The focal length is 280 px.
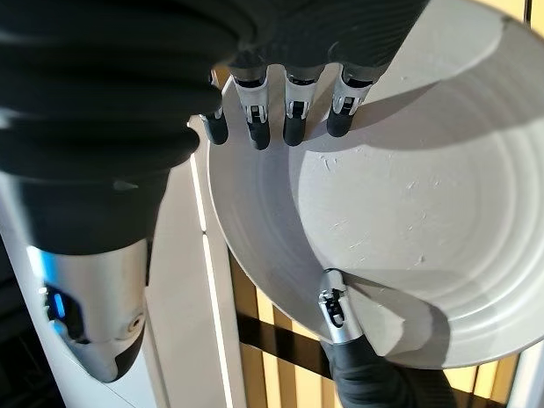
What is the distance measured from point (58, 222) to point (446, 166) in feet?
0.724

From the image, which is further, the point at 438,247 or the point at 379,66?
the point at 438,247

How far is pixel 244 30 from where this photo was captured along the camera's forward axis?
7.0 centimetres

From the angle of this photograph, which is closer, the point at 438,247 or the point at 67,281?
the point at 67,281

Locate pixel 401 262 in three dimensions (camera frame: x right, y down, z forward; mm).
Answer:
(100, 46, 219)

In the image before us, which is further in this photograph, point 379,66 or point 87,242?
point 379,66

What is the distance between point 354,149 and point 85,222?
18.8 cm

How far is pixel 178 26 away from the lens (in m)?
0.057

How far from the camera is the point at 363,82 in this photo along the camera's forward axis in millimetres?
147

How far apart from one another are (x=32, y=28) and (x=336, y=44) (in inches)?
3.05

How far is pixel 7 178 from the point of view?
0.186 ft

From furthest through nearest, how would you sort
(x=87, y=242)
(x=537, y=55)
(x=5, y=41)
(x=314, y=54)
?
(x=537, y=55) > (x=314, y=54) > (x=87, y=242) > (x=5, y=41)

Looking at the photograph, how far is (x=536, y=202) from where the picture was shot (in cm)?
19.3

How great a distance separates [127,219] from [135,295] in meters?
0.031

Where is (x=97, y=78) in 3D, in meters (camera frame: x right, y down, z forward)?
(-0.034, -0.024, 0.053)

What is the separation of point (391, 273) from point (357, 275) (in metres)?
0.026

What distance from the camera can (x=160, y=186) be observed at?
76 mm

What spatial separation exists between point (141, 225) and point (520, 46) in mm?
232

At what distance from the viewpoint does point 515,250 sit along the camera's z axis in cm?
19.9

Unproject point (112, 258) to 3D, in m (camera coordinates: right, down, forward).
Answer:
(-0.044, 0.015, 0.075)

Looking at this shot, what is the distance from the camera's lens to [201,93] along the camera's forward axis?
0.071 metres

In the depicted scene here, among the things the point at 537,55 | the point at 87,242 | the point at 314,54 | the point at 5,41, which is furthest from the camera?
the point at 537,55

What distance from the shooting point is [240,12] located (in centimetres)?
6.5
